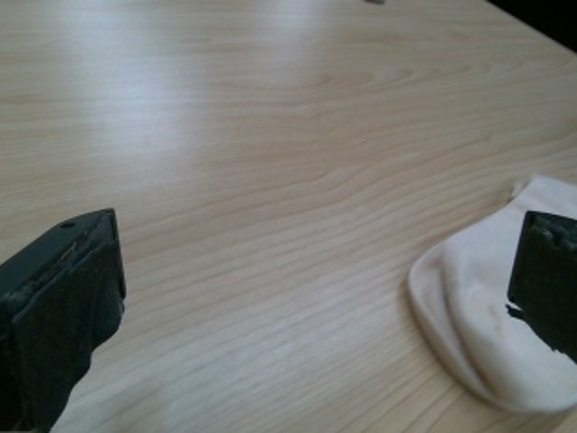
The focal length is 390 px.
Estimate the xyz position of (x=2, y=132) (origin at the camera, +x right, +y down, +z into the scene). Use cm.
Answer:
(-13.5, -4.0, 17.9)

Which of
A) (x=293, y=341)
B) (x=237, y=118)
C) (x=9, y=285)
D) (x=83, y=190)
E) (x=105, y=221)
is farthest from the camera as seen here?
(x=237, y=118)

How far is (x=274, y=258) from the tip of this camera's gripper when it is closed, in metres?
0.06

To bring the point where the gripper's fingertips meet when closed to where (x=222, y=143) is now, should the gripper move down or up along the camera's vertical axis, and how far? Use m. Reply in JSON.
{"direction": "up", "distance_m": 0.048}

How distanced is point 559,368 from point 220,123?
20.3cm

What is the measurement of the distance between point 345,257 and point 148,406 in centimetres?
10.3

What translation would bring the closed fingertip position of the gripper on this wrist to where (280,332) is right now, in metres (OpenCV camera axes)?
(-0.009, 0.037, 0.036)

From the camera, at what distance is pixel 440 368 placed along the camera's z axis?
0.16 meters

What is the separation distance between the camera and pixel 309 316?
0.16m

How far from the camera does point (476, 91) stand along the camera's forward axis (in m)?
0.36

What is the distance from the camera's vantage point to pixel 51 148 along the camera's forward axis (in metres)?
0.18

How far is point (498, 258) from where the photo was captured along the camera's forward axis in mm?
198

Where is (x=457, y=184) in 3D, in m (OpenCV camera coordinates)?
(0.105, -0.020, 0.248)

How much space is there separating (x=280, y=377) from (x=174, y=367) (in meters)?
0.04

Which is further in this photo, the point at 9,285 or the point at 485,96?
the point at 485,96

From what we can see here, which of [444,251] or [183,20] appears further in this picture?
[183,20]

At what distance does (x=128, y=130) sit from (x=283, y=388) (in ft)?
0.49

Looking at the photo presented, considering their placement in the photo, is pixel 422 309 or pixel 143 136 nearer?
pixel 422 309

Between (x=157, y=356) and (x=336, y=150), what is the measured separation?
0.16 metres

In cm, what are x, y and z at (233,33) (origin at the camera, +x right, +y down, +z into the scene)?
(-4.4, -14.7, 31.1)

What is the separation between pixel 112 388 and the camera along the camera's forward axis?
0.12m

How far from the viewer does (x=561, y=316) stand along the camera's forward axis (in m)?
0.08

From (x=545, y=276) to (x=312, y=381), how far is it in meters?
0.09

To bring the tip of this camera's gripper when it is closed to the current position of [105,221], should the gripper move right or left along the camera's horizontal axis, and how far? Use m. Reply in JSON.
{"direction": "left", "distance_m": 0.044}

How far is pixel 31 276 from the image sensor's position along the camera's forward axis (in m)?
0.06

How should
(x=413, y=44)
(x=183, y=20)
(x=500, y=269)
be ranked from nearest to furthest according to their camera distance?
(x=500, y=269) → (x=183, y=20) → (x=413, y=44)

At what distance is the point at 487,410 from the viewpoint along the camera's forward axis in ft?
0.49
